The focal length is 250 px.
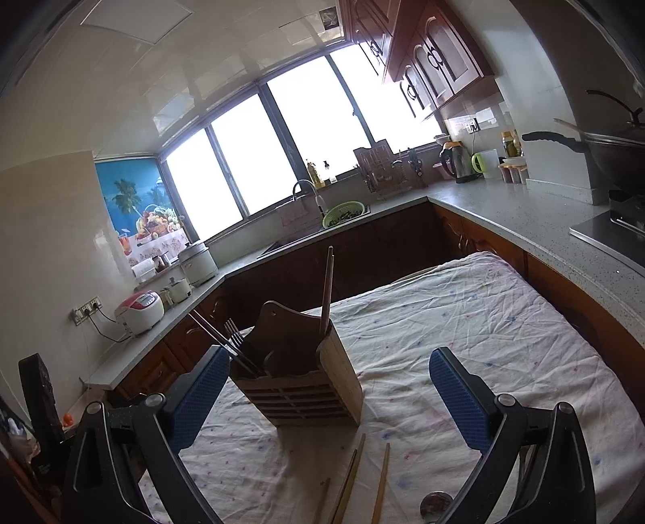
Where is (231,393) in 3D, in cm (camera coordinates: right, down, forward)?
(-20.5, 25.0, 46.1)

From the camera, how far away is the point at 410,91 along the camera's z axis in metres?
1.30

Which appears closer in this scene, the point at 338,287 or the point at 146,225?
the point at 338,287

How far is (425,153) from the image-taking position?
1618 mm

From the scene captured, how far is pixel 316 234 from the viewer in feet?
4.96

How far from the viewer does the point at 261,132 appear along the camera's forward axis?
194.0cm

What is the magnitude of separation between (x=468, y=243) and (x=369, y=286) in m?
0.75

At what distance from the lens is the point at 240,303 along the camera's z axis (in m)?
1.71

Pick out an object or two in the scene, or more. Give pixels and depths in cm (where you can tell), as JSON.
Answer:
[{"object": "round spoon bowl", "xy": [435, 503]}, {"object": "fork", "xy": [233, 332], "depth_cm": 33.8}]

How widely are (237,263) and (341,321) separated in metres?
1.56

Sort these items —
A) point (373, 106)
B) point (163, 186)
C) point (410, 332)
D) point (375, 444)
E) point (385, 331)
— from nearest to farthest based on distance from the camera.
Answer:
point (375, 444)
point (410, 332)
point (385, 331)
point (373, 106)
point (163, 186)

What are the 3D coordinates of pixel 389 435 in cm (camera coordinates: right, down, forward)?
(7.7, 19.9, 25.9)

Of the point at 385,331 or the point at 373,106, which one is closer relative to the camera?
the point at 385,331

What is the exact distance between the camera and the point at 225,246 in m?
2.23

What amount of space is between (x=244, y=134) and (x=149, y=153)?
1128 millimetres

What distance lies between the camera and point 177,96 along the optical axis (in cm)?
129.9

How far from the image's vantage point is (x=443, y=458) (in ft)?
0.64

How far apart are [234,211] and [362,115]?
148.5 cm
